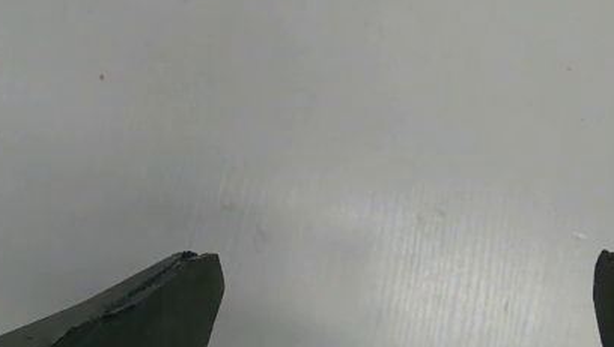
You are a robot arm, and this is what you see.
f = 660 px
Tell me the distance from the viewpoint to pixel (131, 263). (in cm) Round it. around 32 cm
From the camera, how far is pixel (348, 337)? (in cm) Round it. around 32 cm
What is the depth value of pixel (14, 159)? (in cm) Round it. around 32 cm
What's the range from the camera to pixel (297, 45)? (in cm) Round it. around 33 cm
